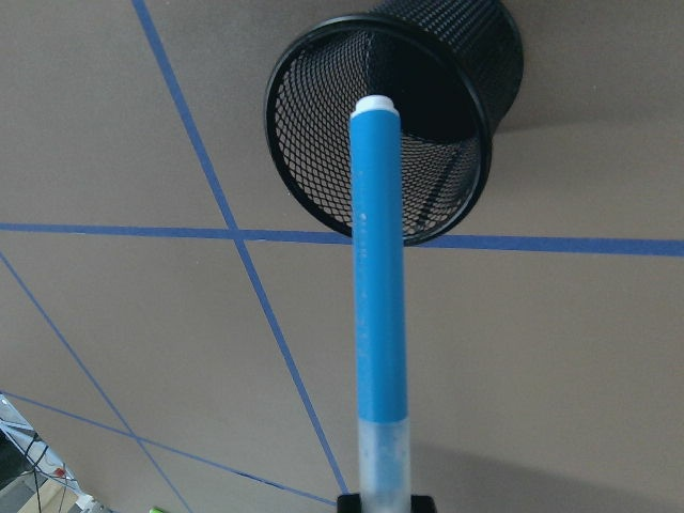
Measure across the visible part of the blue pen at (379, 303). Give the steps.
Actual size ≈ 1.4 cm
Edge pixels: (355, 305), (404, 303)
Size in pixels = √((404 − 355)² + (305 − 303)²) = 49 px
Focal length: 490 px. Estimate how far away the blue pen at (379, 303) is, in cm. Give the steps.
Distance from the camera = focal length × actual size / size in pixels = 490 × 1.4 / 49 = 14.0 cm
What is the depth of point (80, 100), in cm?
38.9
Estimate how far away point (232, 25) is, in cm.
29.5
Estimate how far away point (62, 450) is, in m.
1.07
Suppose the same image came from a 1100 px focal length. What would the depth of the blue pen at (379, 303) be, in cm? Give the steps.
Distance from the camera = focal length × actual size / size in pixels = 1100 × 1.4 / 49 = 31.4 cm
